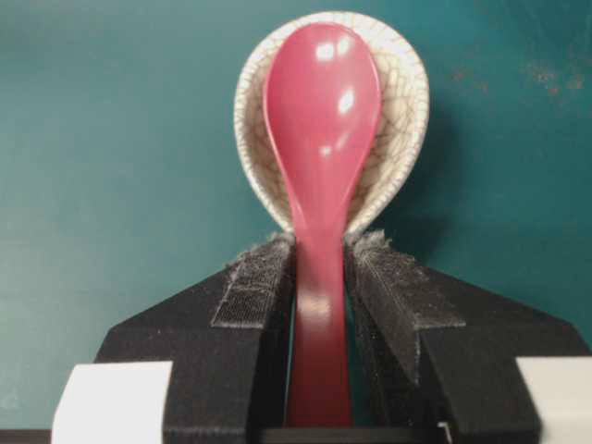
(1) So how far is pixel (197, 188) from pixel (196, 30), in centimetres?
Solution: Best guess: 7.9 cm.
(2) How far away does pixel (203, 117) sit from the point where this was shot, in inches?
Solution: Estimated at 9.1 in.
